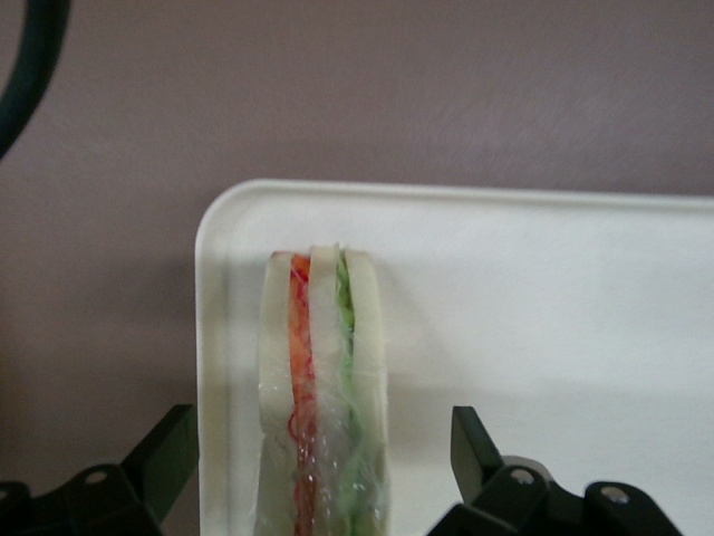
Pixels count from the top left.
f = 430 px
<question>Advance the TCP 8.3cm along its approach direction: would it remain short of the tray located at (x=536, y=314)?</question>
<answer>Nope</answer>
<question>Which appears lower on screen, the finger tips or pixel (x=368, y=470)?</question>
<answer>In the photo, pixel (x=368, y=470) appears lower than the finger tips.</answer>
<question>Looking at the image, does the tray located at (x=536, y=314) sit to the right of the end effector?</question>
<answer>Yep</answer>
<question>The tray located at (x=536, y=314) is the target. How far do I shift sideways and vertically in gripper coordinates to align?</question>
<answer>Shift 93mm right and 27mm up.</answer>
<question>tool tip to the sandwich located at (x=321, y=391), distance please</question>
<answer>That's about 9mm.</answer>
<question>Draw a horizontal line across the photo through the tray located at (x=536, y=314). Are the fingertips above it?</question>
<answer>Nope.</answer>
